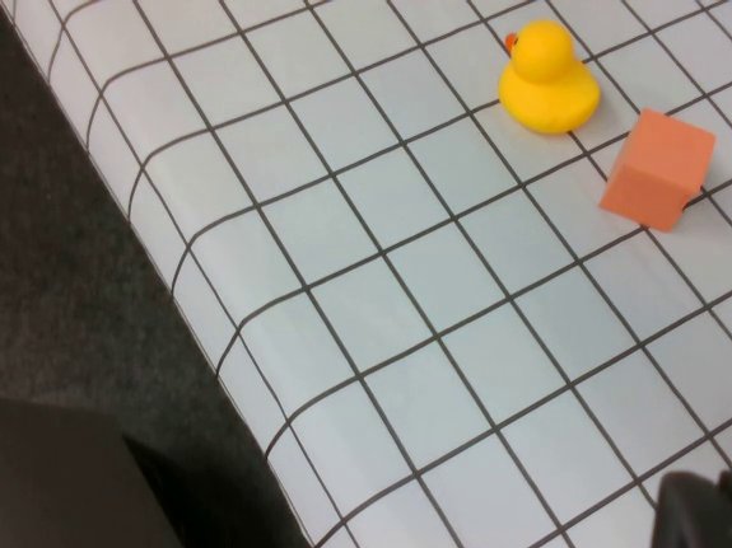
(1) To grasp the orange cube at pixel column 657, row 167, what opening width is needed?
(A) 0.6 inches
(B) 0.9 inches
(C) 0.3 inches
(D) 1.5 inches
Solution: (D)
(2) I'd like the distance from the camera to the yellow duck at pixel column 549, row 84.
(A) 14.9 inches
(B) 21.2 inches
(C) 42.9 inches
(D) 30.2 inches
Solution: (A)
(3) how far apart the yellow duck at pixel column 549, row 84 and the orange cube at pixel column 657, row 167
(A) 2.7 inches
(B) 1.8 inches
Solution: (A)
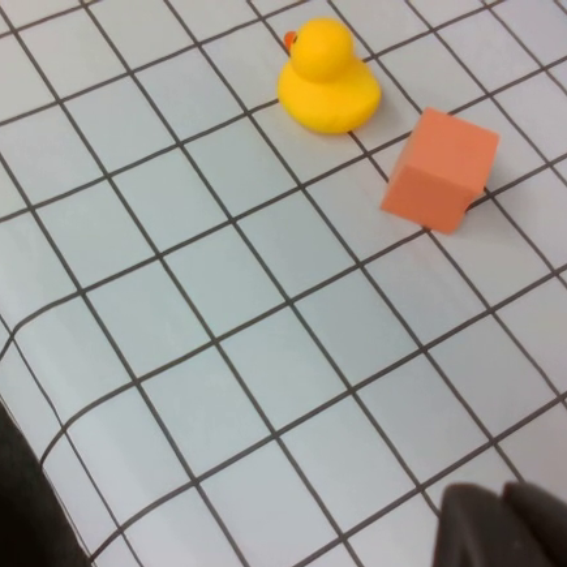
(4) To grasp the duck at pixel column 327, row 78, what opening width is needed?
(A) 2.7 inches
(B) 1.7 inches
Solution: (B)
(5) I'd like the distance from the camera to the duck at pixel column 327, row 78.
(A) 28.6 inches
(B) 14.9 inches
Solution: (B)
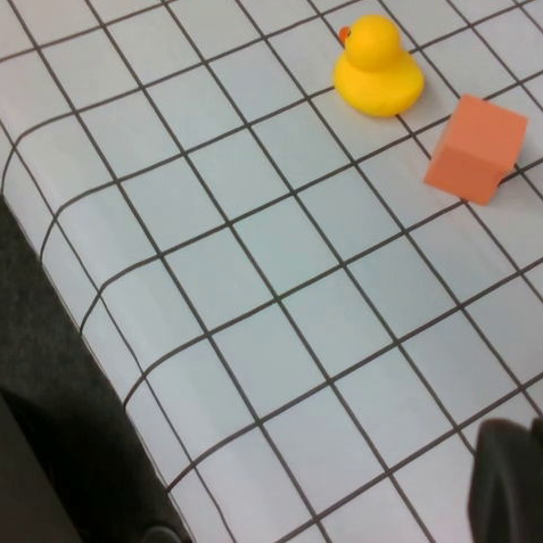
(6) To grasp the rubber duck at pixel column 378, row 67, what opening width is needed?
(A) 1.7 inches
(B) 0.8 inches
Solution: (A)
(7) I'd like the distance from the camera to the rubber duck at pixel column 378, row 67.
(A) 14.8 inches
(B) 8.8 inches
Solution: (A)
